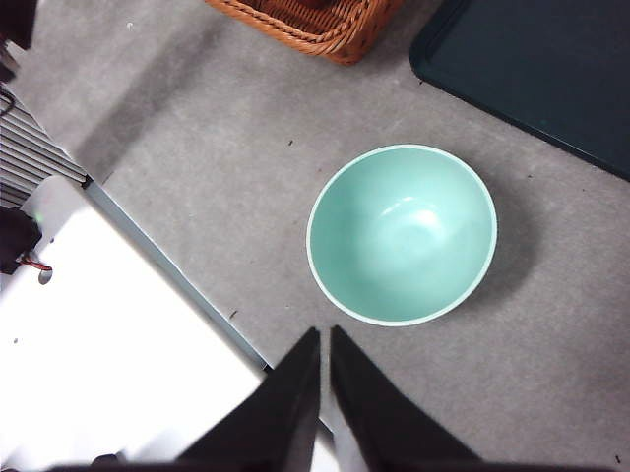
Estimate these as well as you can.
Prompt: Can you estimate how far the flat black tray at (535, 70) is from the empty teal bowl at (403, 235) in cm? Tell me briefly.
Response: Approximately 15.7 centimetres.

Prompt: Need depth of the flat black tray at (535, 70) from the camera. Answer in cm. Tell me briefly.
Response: Depth: 33.2 centimetres.

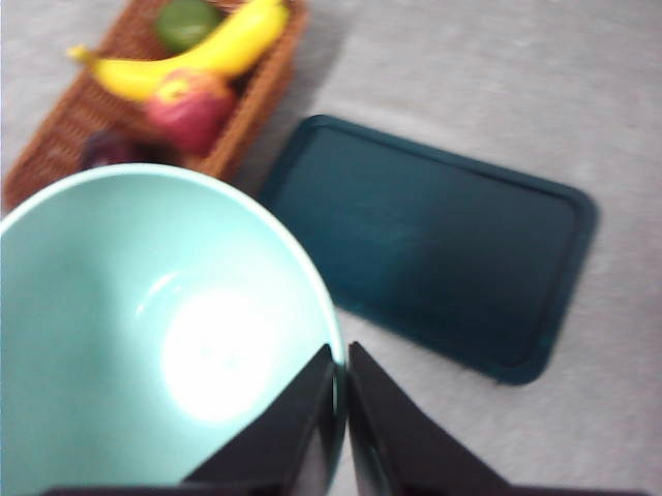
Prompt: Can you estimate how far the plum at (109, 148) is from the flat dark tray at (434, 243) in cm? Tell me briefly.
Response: Approximately 30.9 centimetres.

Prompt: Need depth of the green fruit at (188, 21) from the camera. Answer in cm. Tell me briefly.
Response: Depth: 44.8 centimetres.

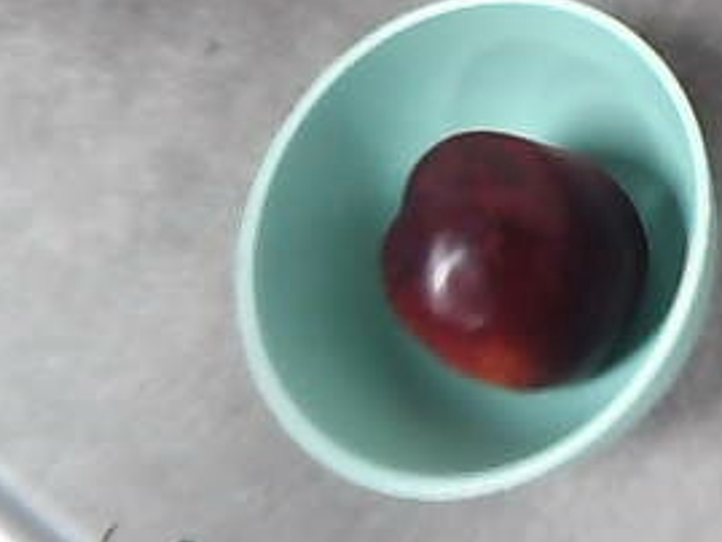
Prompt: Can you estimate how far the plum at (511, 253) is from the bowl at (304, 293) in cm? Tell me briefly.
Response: Approximately 7.7 centimetres.

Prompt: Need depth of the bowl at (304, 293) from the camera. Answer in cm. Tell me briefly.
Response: Depth: 32.1 centimetres.

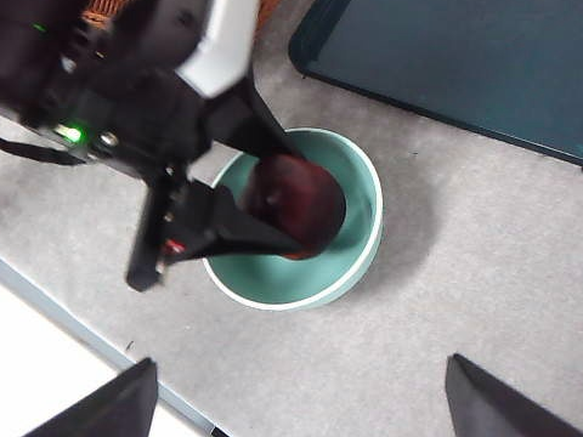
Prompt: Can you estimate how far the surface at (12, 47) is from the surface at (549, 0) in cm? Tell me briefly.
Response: Approximately 34.3 centimetres.

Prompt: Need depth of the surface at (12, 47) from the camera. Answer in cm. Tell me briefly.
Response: Depth: 20.2 centimetres.

